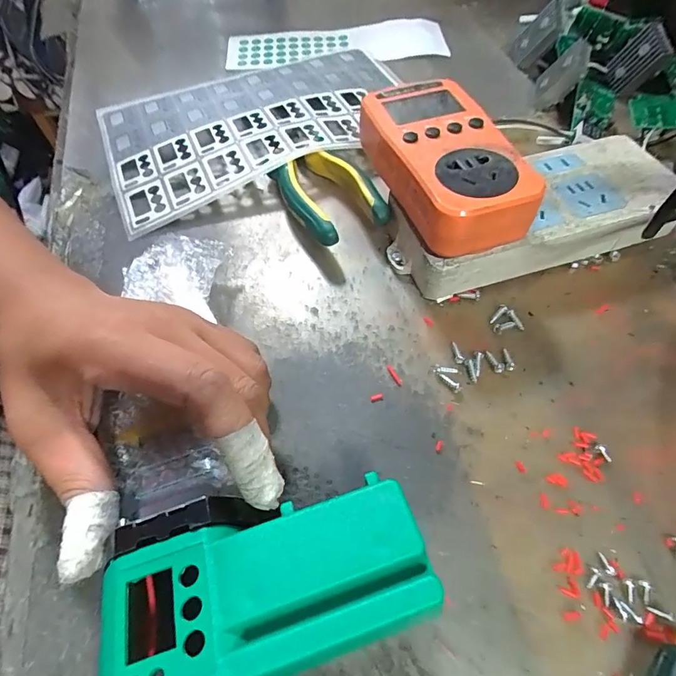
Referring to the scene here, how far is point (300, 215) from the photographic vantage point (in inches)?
10.96

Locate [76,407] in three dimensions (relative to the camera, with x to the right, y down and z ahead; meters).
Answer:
(-0.104, 0.028, 0.168)

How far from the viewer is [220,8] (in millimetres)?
563

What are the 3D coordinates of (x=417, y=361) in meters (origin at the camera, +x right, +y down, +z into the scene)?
(0.045, 0.013, 0.238)

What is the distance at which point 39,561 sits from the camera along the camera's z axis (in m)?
0.187

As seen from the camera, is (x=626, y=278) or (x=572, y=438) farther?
(x=626, y=278)

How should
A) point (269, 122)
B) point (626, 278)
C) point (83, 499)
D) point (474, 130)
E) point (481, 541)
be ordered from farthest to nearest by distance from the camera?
point (269, 122) > point (626, 278) > point (474, 130) > point (481, 541) > point (83, 499)

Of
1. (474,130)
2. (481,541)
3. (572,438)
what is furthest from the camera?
(474,130)

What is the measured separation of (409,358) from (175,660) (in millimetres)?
167

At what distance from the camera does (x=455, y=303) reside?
26.1 cm

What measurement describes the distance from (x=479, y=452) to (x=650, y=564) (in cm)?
8.4

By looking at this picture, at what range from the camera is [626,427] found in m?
0.217

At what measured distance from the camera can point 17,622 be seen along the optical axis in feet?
0.579

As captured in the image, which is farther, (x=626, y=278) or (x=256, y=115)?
(x=256, y=115)

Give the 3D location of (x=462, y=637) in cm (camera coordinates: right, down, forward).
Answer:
(5.1, 12.3, 17.4)

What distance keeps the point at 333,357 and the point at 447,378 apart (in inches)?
2.54

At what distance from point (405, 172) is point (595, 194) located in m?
0.125

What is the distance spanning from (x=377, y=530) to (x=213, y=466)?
0.077 m

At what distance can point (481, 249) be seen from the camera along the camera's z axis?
9.07 inches

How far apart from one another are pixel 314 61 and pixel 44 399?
396mm

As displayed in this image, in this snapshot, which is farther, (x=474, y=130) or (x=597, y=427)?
(x=474, y=130)

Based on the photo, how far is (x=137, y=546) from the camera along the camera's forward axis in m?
0.149

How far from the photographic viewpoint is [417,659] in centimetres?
16.9
